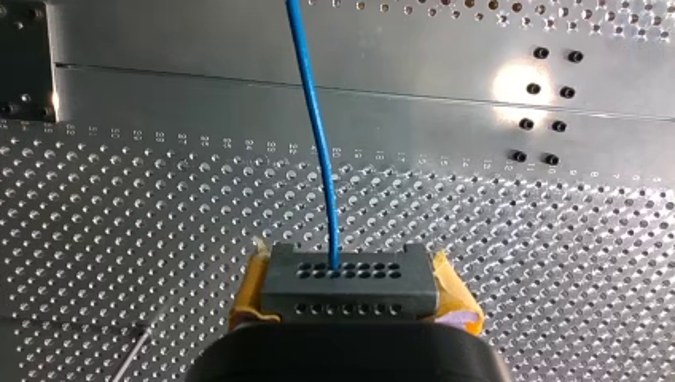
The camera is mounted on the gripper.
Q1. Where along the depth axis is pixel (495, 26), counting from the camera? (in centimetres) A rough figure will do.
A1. Approximately 41cm.

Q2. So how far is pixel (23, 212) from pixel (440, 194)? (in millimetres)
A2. approx 394mm

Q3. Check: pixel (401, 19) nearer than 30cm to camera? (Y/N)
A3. N.

